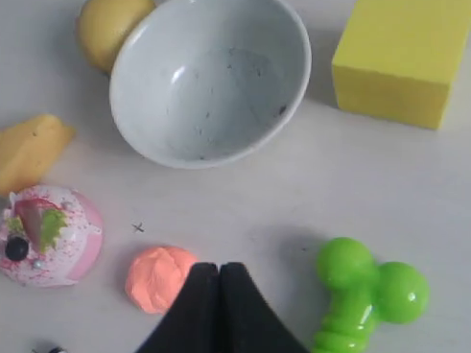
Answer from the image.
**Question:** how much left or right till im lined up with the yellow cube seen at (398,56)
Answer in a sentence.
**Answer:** I need to move sideways to line up with the yellow cube seen at (398,56), and the move is 9.7 cm right.

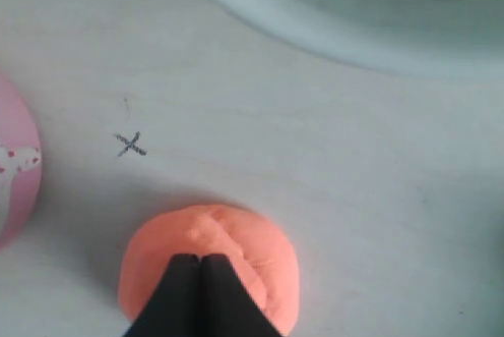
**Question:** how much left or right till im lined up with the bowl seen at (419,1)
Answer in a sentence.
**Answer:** I need to move sideways to line up with the bowl seen at (419,1), and the move is 4.7 cm right.

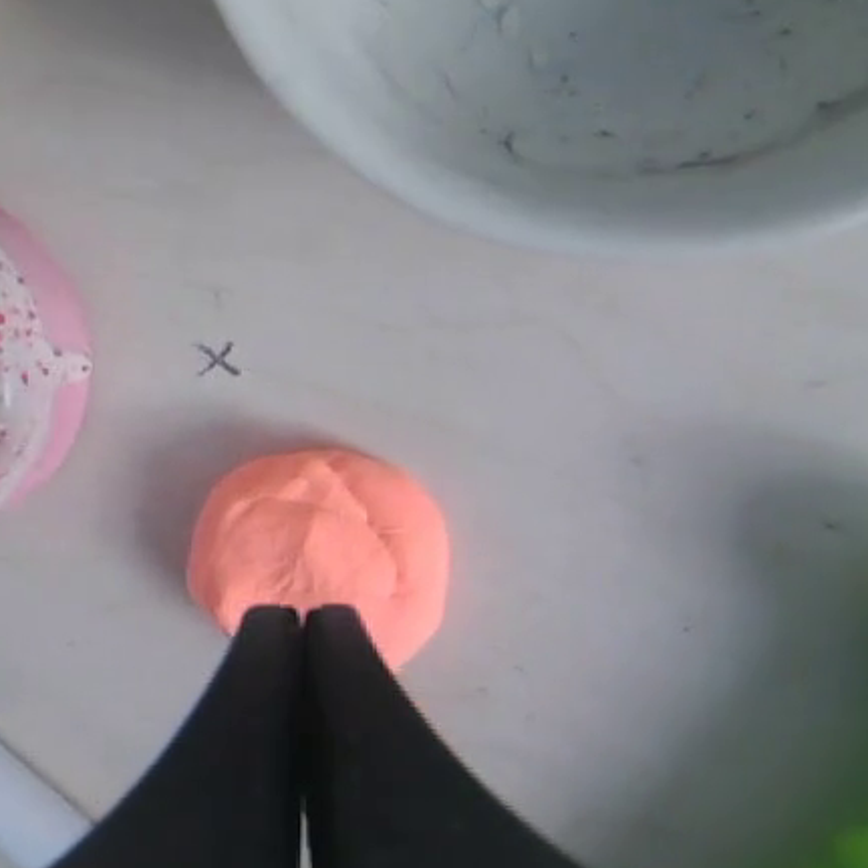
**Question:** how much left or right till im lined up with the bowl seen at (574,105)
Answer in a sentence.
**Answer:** I need to move sideways to line up with the bowl seen at (574,105), and the move is 4.7 cm right.

